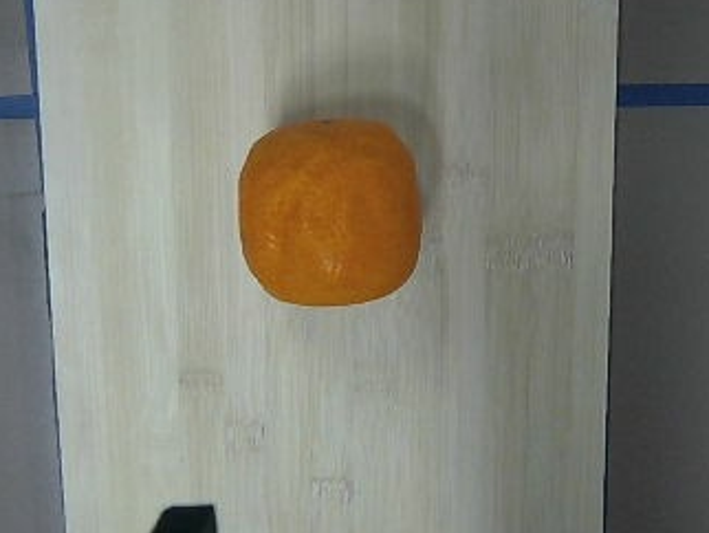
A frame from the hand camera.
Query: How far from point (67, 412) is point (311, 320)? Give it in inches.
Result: approximately 4.5 in
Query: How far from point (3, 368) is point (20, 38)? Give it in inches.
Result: approximately 5.8 in
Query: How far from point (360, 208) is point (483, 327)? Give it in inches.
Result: approximately 4.3 in
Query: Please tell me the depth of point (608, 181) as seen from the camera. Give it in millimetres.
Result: approximately 432 mm
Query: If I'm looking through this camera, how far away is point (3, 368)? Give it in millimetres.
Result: approximately 477 mm
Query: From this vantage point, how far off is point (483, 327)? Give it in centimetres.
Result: approximately 45.0 cm
